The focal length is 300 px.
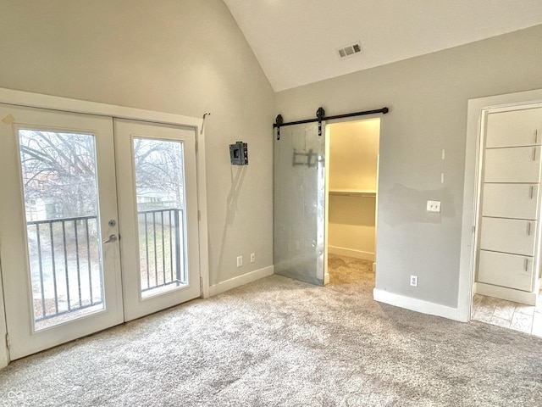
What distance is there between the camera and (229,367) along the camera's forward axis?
226 centimetres

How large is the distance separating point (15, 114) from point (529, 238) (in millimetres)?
5031

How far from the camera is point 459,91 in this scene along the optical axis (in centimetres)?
281

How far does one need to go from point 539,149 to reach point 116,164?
4.34m

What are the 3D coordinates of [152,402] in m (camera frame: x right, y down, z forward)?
(-0.76, 1.28, 1.91)

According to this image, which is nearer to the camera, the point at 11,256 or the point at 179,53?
the point at 11,256

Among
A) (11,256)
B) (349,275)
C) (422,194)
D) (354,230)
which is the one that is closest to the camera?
(11,256)

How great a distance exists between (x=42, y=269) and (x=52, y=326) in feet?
1.65

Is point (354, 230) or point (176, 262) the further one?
point (354, 230)

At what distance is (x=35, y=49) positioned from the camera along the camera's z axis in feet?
7.48

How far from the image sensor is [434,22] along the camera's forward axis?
268cm

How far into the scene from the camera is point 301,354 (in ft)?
7.94

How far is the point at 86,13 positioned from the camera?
8.20 ft

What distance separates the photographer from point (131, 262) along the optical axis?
2.95m

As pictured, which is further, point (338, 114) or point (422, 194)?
point (338, 114)

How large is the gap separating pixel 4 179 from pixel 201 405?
2.14m

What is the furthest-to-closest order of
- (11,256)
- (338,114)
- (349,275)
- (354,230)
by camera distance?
(354,230) > (349,275) > (338,114) > (11,256)

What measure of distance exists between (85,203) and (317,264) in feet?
9.07

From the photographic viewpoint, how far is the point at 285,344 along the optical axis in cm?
256

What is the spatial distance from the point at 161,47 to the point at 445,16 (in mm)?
2666

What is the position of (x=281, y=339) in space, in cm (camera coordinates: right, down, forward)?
(9, 121, 265)

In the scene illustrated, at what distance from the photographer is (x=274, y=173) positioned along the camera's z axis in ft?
14.2

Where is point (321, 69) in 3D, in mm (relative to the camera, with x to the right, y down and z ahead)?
(621, -1643, 3648)
